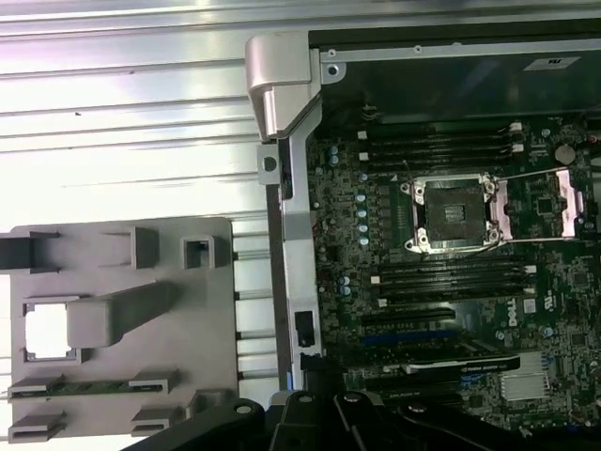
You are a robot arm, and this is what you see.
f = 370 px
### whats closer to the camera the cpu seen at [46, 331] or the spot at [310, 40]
Looks like the spot at [310, 40].

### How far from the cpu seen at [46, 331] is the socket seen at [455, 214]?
About 41cm apart.

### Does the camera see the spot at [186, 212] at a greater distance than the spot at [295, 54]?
yes

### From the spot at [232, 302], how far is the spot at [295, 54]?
About 24cm apart.

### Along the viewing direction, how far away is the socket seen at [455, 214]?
That's 36cm.

